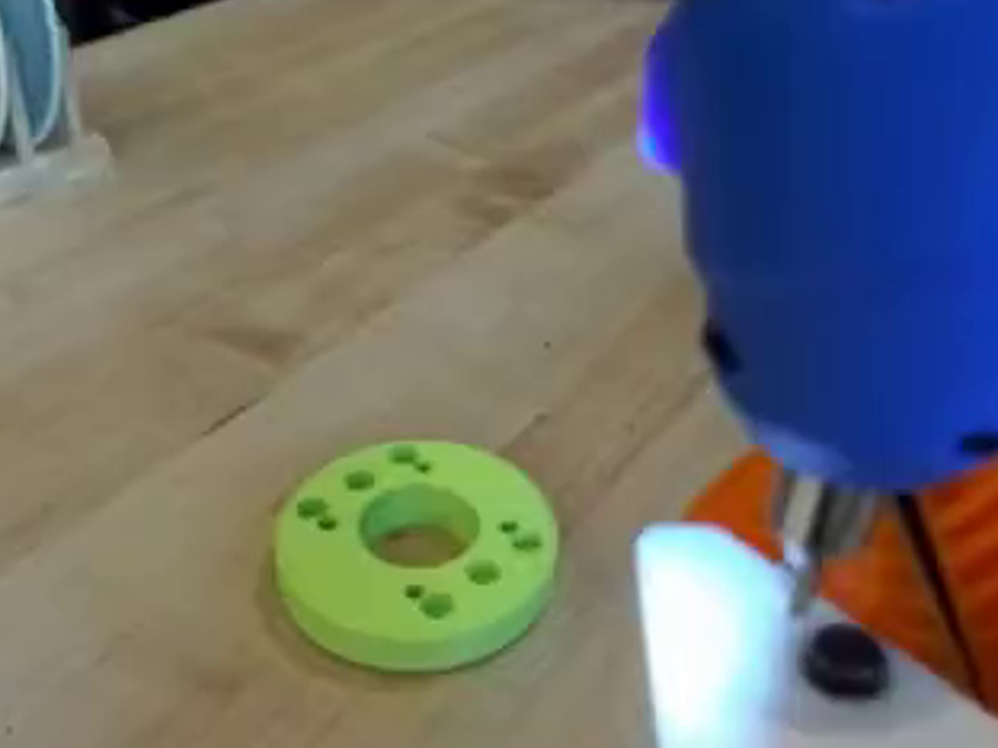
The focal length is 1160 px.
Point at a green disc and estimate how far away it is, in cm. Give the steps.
Position in the image: (407, 503)
Edges: (276, 556), (554, 556)
Size in pixels = 554 − 276 = 278 px
True size ≈ 8.5 cm
Distance = focal length × true size / size in pixels = 1160 × 8.5 / 278 = 35.5 cm
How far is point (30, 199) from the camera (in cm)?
54.7
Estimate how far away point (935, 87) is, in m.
0.10
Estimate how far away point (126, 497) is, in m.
0.40
